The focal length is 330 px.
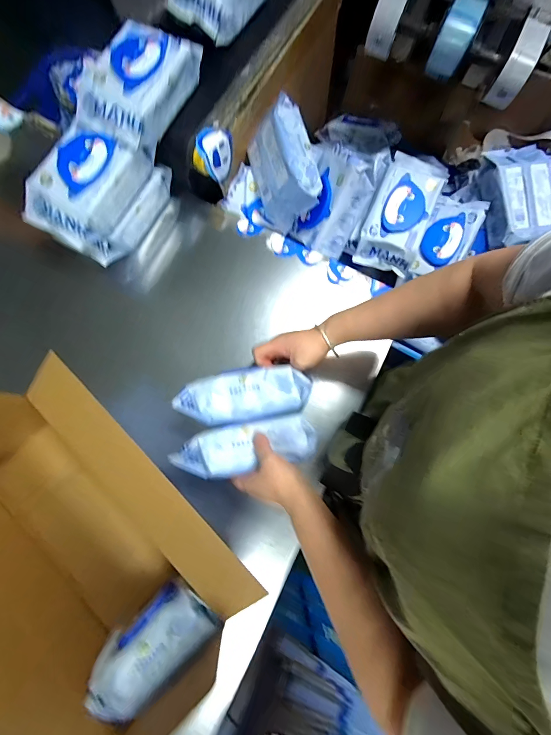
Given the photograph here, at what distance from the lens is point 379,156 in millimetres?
672

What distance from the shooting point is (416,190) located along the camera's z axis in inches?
23.88

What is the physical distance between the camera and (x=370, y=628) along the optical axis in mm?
313

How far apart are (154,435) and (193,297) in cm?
28.3

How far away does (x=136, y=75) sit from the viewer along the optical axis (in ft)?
1.700

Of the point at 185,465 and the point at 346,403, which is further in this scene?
the point at 346,403

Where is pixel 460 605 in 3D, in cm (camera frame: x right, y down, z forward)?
(9.5, 12.2, 16.9)

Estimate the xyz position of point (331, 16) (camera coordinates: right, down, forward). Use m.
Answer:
(0.148, -0.934, 0.877)

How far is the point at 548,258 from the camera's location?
0.840 ft

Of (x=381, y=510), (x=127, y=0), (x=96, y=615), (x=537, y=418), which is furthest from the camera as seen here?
(x=127, y=0)

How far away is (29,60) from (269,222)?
71.19 inches

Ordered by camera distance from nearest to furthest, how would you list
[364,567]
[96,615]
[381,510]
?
[381,510], [364,567], [96,615]

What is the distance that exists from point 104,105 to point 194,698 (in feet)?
2.926

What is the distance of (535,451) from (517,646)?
8.7 centimetres

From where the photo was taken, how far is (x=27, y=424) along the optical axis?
0.541 metres

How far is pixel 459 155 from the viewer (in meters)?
1.505

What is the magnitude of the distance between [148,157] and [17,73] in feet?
5.660

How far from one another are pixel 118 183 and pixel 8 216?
0.505m

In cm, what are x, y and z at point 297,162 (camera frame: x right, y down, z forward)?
(3.8, -36.4, 58.7)

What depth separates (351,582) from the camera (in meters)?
0.339

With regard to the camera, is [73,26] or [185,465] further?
[73,26]

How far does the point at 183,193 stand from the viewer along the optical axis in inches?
27.03

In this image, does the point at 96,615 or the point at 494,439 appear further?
the point at 96,615
